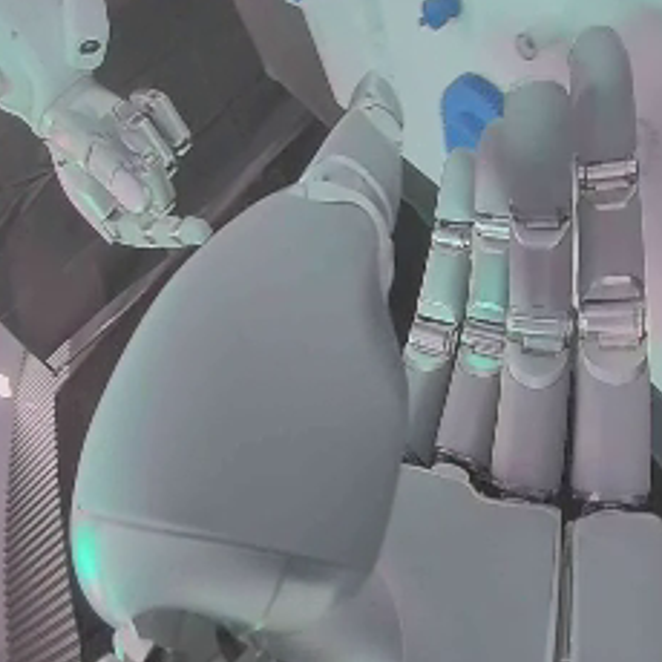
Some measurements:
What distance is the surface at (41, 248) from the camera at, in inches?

41.0 in.

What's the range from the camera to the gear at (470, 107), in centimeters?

15.7 cm.

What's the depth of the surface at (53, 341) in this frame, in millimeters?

1209 mm.

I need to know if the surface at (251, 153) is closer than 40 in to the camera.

No.

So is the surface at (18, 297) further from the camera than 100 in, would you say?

No.

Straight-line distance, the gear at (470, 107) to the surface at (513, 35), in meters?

0.035 m.

